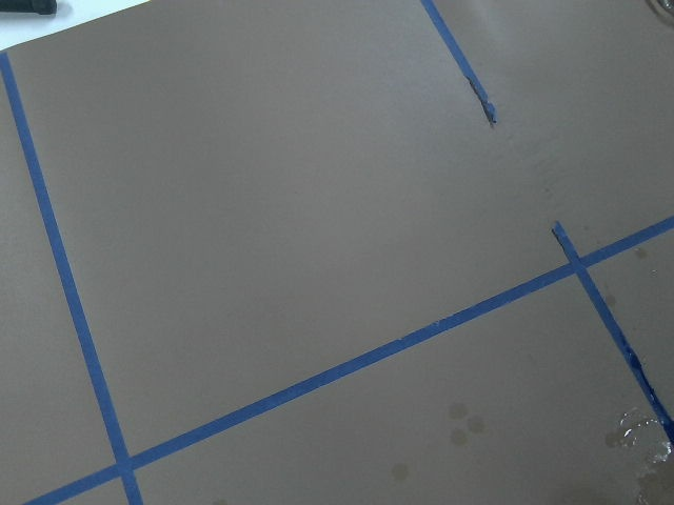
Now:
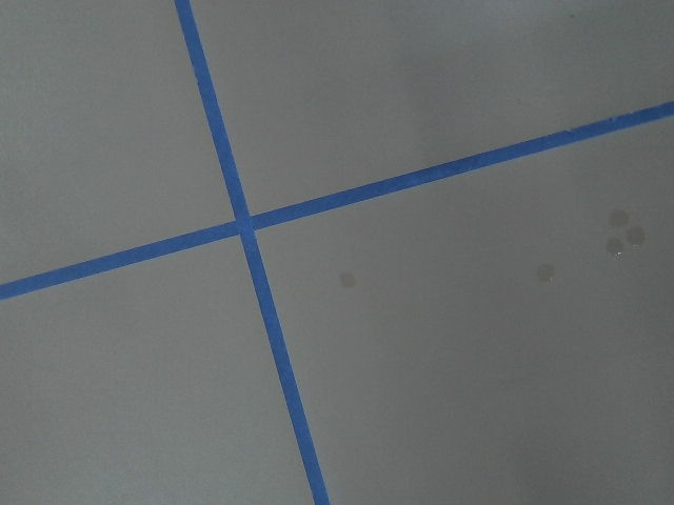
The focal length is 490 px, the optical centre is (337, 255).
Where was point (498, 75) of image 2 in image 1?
[334, 301]
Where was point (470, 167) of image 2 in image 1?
[320, 384]
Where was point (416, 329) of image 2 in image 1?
out of view
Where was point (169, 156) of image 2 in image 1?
[56, 412]
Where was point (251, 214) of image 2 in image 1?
[130, 455]
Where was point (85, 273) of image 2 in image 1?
out of view
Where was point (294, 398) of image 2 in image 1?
out of view
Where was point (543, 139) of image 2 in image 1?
[380, 349]
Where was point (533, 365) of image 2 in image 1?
out of view
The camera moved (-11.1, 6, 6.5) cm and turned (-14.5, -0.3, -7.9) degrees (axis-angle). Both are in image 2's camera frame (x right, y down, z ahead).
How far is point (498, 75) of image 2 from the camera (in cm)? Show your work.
In image 1: (334, 301)
Lens distortion: small
With the camera's turn undone = (334, 301) rotated by (14.5, 0.3, 7.9) degrees = (339, 176)
Shift in x = 339 - 498 = -159 px
Pixels from centre = 339 - 337 = 2 px
Depth = (focal length * move right - pixels from centre * move ahead) / shift = (490 * (-11.1) - 2 * 6.5) / (-159) = (-5439 - 13) / (-159) = -5452 / (-159) = 34.3 cm
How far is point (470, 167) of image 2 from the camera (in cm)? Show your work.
In image 1: (320, 384)
Lens distortion: small
With the camera's turn undone = (320, 384) rotated by (14.5, 0.3, 7.9) degrees = (314, 254)
Shift in x = 314 - 470 = -156 px
Pixels from centre = 314 - 337 = -23 px
Depth = (focal length * move right - pixels from centre * move ahead) / shift = (490 * (-11.1) - (-23) * 6.5) / (-156) = (-5439 - (-149.5)) / (-156) = -5289.5 / (-156) = 33.9 cm
